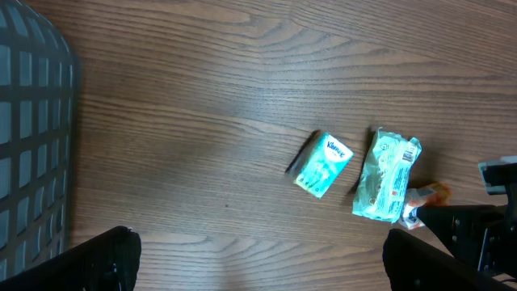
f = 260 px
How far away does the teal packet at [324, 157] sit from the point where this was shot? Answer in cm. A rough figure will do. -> 32
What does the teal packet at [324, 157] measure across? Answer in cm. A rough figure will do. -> 6
